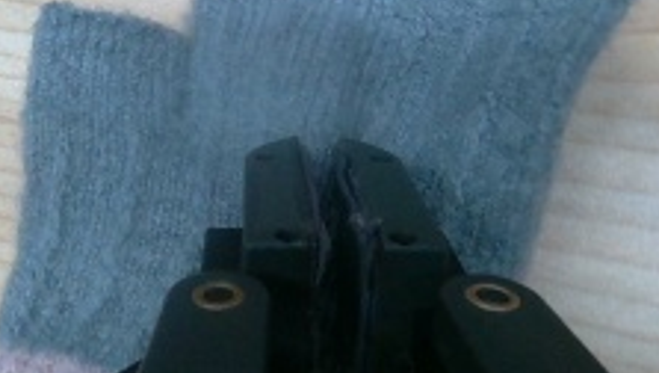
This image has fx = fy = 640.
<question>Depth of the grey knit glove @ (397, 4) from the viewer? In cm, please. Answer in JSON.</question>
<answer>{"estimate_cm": 11.2}</answer>
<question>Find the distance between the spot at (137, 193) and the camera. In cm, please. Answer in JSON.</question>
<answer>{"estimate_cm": 10.5}</answer>
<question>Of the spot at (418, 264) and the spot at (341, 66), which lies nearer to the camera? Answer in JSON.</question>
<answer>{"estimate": "spot at (418, 264)"}</answer>
